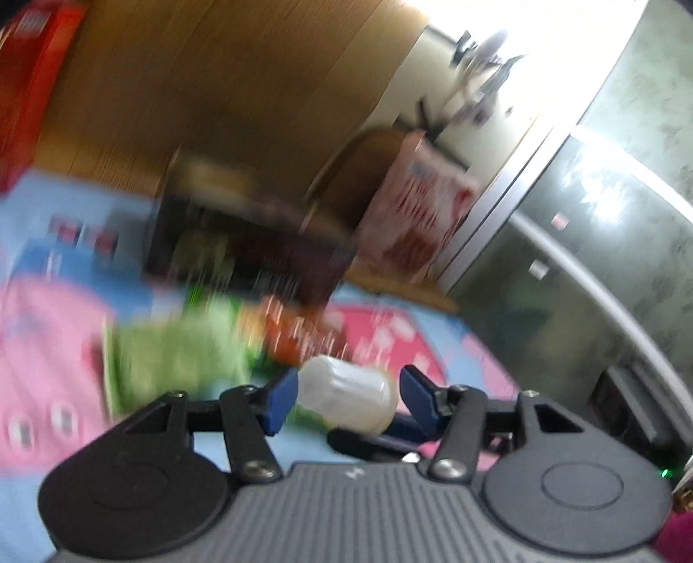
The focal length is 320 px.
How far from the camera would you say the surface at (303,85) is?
345 millimeters from the camera.
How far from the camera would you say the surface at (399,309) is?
490 millimeters from the camera.
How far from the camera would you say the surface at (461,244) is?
741 millimeters from the camera.
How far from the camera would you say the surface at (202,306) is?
227 millimeters from the camera.
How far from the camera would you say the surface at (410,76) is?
423 millimeters from the camera.
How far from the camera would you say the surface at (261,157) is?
406 millimeters from the camera.
